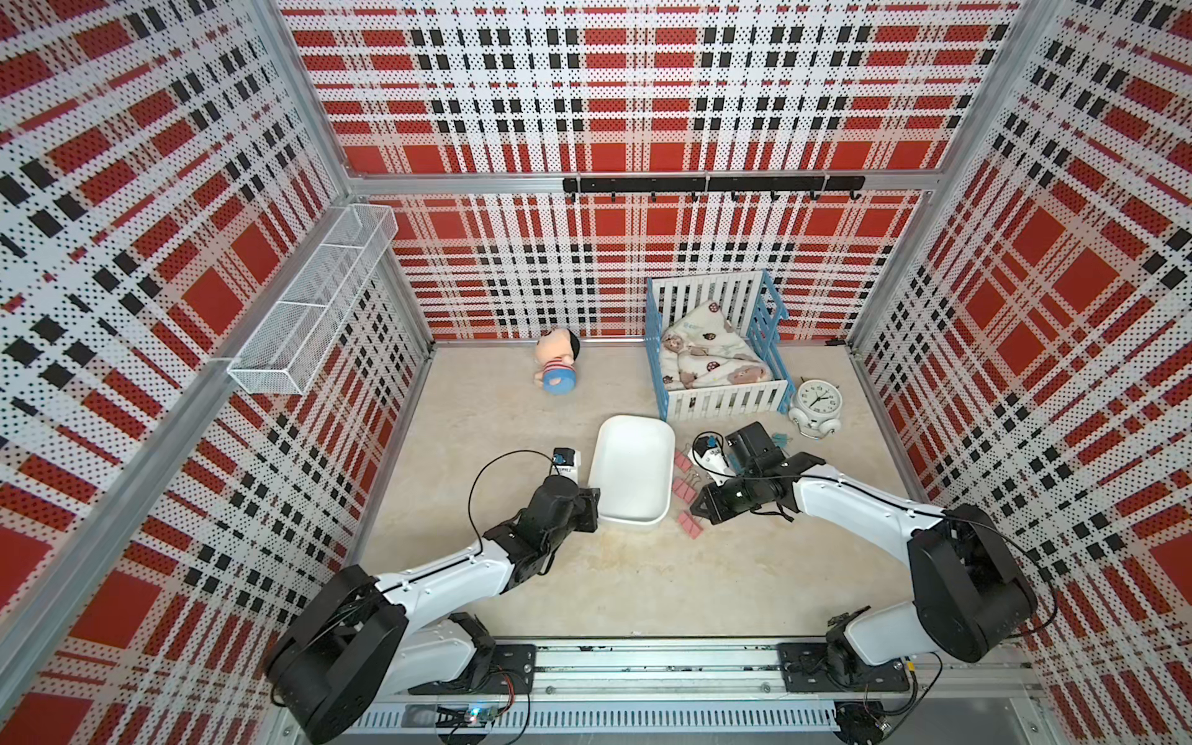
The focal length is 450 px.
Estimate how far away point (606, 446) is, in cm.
101.5
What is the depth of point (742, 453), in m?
0.734
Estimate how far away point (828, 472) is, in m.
0.613
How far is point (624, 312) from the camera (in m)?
1.241
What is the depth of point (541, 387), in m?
1.104
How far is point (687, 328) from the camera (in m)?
1.156
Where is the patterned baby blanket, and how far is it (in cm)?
(701, 349), 119.2 cm
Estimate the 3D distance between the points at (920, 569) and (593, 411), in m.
0.750
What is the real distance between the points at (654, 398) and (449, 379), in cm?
52.3
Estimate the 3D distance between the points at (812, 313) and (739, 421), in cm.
39.3
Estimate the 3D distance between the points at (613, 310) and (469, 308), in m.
0.383
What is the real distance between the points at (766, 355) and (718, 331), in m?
0.134
